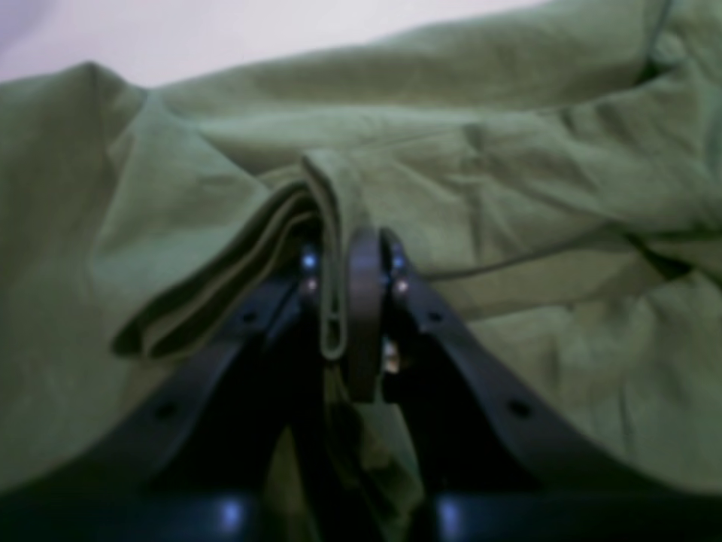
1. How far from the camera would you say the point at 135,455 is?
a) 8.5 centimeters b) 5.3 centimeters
b
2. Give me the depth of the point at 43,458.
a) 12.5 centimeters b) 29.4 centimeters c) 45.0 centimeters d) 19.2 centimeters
a
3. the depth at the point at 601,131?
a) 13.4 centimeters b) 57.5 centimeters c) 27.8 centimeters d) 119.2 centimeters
a
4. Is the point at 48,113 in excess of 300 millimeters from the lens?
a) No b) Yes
a
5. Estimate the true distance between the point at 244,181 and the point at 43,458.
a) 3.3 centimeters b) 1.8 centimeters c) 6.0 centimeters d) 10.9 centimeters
d
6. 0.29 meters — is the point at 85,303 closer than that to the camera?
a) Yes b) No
a
